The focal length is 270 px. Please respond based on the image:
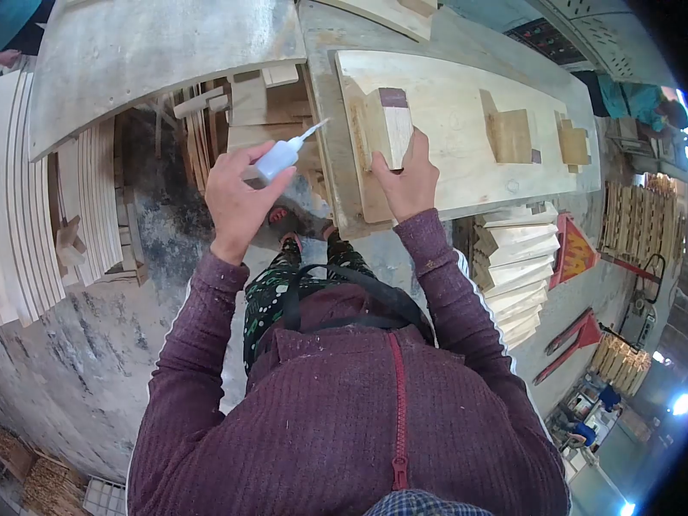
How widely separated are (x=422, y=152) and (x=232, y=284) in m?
0.28

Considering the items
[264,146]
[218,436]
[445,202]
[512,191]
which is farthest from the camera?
[512,191]

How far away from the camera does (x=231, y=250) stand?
29.0 centimetres

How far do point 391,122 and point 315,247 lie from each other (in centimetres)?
99.7

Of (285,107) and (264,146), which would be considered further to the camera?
(285,107)

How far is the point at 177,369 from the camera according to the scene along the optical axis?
25.3cm

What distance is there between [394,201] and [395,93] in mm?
140

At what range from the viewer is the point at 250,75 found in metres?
0.45

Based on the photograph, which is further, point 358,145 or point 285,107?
point 285,107

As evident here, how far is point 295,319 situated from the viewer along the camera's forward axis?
0.33 metres

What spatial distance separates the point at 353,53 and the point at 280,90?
0.867 feet

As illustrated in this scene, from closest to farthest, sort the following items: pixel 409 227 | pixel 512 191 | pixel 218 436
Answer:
pixel 218 436, pixel 409 227, pixel 512 191

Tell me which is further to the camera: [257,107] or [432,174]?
[257,107]

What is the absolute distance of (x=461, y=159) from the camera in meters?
0.45

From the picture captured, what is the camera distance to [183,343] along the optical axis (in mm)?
266

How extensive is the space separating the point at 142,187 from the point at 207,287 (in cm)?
111.3

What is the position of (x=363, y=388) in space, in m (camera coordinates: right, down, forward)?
(0.018, 0.101, 0.188)

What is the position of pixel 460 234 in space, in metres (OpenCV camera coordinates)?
(0.690, -0.134, 1.452)

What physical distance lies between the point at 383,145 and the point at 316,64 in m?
0.20

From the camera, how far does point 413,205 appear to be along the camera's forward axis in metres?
0.31

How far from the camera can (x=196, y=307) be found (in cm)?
27.9

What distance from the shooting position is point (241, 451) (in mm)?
137

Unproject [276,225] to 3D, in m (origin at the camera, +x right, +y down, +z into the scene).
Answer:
(-0.307, -0.148, 1.174)
